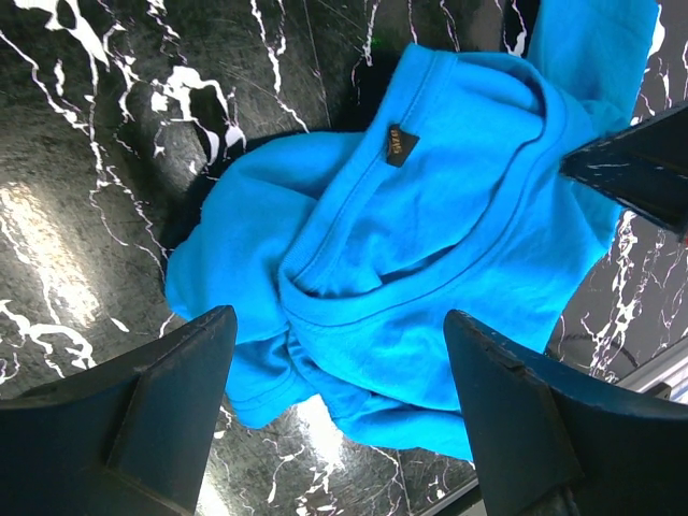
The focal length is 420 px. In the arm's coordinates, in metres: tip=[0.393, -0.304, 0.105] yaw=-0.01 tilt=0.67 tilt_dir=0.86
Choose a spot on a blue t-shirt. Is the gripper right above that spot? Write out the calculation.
Blue t-shirt: at (342, 253)
Spot straight below the gripper: (295, 272)
Gap right in the picture ≈ 0.023 m
Gap up in the picture ≈ 0.006 m
Picture right, in the arm's axes = (cos(yaw), sin(yaw)) = (cos(-0.01), sin(-0.01)) = (1.000, -0.010)
Picture up, in the arm's axes = (-sin(yaw), cos(yaw)) = (0.010, 1.000)
Move = gap right * picture right + gap up * picture up = 0.023 * (1.000, -0.010) + 0.006 * (0.010, 1.000) = (0.023, 0.006) m
New position = tip + move = (0.393, -0.304) + (0.023, 0.006) = (0.416, -0.298) m
Length of the move = sqrt(0.023^2 + 0.006^2) = 0.024 m
Lined up (within 0.02 m)? 0.024 >= 0.02, so no
